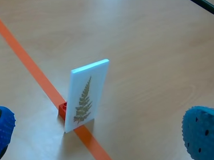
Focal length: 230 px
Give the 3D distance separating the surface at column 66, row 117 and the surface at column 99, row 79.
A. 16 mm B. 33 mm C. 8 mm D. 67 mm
D. 67 mm
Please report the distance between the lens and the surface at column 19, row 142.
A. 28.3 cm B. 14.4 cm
A. 28.3 cm
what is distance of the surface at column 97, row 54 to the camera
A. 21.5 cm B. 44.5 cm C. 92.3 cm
B. 44.5 cm
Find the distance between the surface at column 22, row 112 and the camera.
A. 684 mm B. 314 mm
B. 314 mm
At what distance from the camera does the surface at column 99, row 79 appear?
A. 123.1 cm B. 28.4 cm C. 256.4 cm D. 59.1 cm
B. 28.4 cm
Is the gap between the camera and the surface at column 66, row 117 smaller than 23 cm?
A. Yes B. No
B. No
